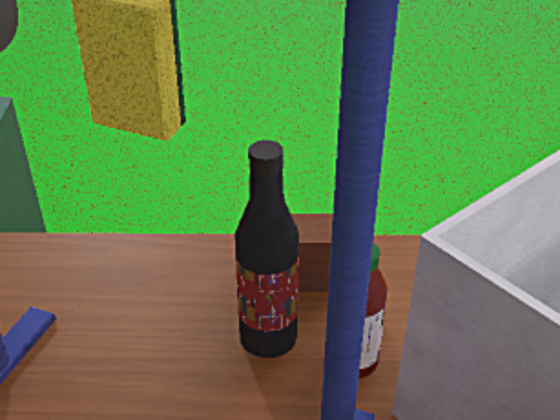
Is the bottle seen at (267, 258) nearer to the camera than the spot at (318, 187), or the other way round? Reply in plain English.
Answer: The bottle seen at (267, 258) is the nearer one.
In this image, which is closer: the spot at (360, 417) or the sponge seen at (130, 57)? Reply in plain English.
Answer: The sponge seen at (130, 57) is the nearer one.
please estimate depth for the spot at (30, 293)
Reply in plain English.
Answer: Roughly 859 millimetres.
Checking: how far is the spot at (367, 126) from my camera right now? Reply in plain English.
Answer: Depth: 430 millimetres.
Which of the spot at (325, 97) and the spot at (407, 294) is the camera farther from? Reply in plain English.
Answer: Probably the spot at (325, 97).
